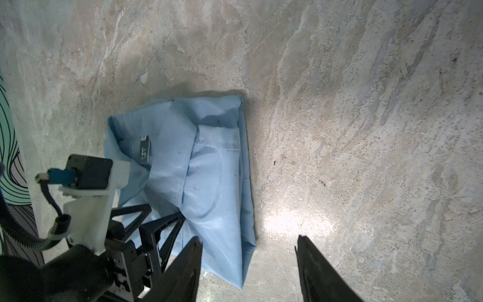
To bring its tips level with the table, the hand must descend 128 mm.
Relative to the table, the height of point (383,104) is 0 mm.
